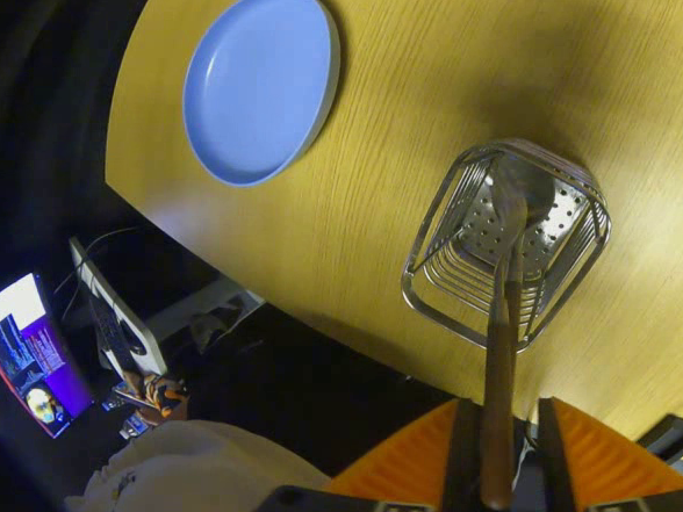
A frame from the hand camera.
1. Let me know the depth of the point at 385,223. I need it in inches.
12.0 in.
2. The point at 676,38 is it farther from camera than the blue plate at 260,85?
No.
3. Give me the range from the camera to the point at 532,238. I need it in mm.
230 mm.
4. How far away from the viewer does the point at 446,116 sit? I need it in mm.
242 mm.
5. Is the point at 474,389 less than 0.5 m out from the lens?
Yes.
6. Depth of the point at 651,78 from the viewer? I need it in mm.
150 mm.
